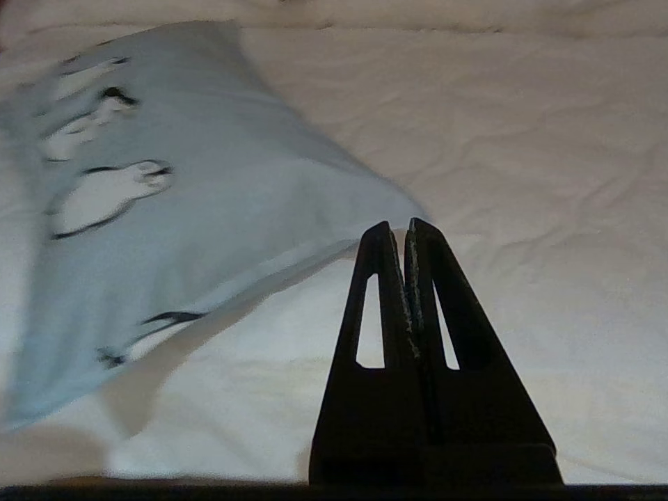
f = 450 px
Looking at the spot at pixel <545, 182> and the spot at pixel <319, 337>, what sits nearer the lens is the spot at pixel <319, 337>.
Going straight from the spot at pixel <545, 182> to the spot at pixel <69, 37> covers 105.7 centimeters.
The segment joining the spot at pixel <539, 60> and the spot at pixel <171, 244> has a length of 92.5 centimeters.
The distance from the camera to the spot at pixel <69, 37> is 104.3 centimeters.
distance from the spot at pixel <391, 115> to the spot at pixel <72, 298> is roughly 58.7 centimeters
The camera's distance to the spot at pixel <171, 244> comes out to 39.1 centimeters.
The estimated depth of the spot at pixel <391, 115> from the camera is 78.9 centimeters.
